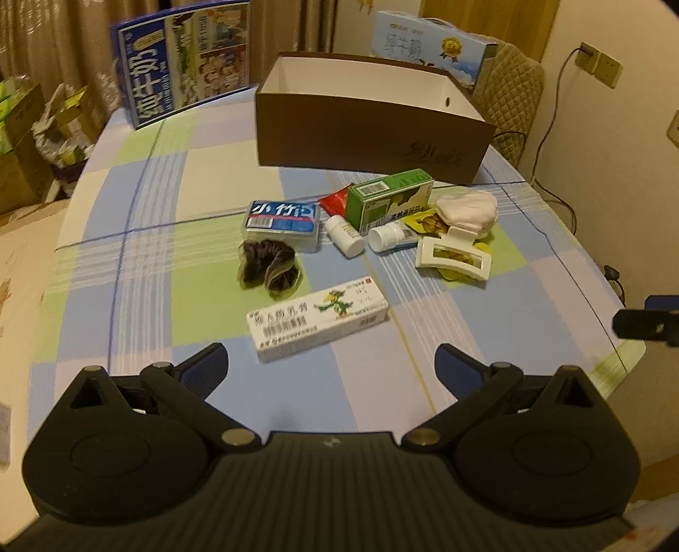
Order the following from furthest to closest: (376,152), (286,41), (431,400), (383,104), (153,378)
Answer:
1. (286,41)
2. (376,152)
3. (383,104)
4. (431,400)
5. (153,378)

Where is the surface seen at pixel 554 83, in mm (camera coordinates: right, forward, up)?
(736, 713, 615)

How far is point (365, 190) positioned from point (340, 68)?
35.2 cm

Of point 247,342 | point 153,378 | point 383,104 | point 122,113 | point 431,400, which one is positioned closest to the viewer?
point 153,378

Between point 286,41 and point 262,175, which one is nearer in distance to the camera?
point 262,175

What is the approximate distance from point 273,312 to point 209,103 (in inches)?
21.14

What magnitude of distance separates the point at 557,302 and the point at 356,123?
0.357 m

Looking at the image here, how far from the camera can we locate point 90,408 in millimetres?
56

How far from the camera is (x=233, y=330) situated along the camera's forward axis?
284 millimetres

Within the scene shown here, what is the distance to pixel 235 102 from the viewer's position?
57.7 centimetres

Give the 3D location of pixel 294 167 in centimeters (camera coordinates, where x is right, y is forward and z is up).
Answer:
(-5.5, 44.7, 15.0)

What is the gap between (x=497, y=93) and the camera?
76.4 cm

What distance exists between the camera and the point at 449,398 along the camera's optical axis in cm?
25.7

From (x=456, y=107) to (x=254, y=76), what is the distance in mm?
1295

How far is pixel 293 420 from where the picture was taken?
0.781ft

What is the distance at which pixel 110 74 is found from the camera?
1040 mm

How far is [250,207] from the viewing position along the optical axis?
13.83 inches

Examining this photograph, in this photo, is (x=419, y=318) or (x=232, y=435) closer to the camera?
(x=232, y=435)

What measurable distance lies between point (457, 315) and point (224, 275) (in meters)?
0.251

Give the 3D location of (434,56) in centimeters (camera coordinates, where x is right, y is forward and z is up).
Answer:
(22.6, 55.5, 47.0)

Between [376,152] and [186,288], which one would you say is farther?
[376,152]

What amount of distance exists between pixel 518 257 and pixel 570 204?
0.698m

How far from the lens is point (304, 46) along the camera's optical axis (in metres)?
1.238
